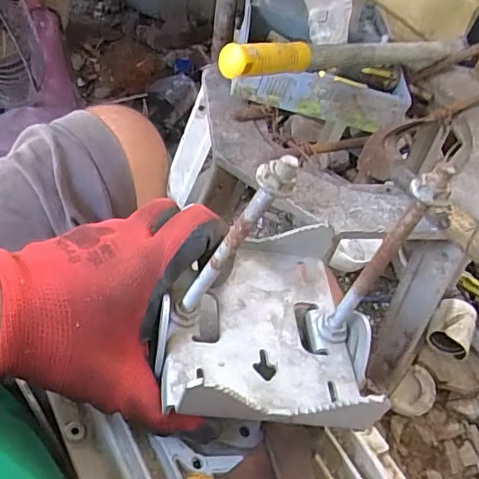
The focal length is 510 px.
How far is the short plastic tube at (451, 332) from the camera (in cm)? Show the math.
Opposite edges: (463, 299), (444, 354)
Physical span ≈ 9.3 cm
Apparent span = sqrt((463 - 444)^2 + (354 - 299)^2) = 58 px
Depth = focal length * physical span / apparent span = 510 * 9.3 / 58 = 81.8 cm
